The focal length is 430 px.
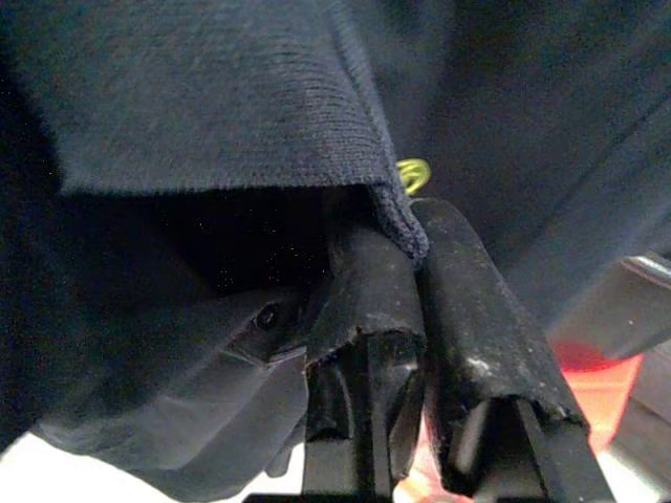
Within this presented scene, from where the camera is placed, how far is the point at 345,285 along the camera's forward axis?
0.204 feet

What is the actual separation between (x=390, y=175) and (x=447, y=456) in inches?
1.65

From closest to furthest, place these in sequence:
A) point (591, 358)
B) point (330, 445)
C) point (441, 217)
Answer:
point (330, 445) < point (441, 217) < point (591, 358)

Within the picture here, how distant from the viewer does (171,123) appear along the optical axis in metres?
0.061

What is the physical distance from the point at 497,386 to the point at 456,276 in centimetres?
1.7

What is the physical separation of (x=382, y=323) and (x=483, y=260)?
2.3cm

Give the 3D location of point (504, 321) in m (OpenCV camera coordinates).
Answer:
(0.024, 0.011, 0.059)

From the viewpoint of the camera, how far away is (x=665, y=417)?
2.094 feet

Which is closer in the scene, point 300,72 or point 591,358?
point 300,72

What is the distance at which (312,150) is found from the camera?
60 millimetres

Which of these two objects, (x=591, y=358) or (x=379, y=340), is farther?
(x=591, y=358)

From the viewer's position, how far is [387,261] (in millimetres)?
64

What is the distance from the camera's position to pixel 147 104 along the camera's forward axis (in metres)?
0.061

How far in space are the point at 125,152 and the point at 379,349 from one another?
0.046 metres

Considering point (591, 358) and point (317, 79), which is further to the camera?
point (591, 358)

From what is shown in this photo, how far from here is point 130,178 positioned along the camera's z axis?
61mm

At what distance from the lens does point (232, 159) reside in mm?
61

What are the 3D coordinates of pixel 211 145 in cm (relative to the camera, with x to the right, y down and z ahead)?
(-1.8, -1.4, 6.1)

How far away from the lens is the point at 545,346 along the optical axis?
0.060m

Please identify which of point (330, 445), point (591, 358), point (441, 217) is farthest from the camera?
point (591, 358)

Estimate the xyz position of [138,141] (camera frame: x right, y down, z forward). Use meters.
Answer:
(-0.029, -0.015, 0.062)

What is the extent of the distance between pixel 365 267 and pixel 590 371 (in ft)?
1.555

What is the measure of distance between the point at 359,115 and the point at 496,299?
3.4cm
